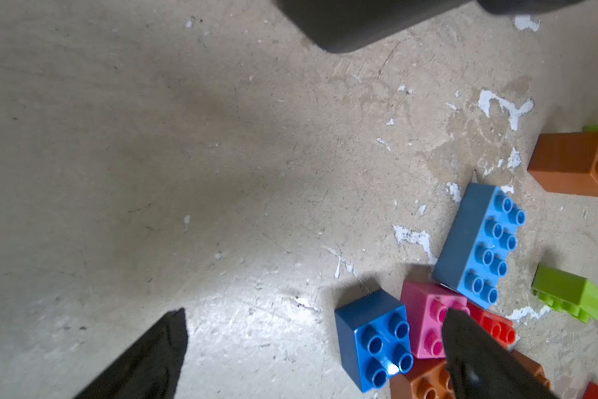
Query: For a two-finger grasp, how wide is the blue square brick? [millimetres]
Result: 35 millimeters.
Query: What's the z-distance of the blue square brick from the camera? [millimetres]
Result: 140 millimeters.
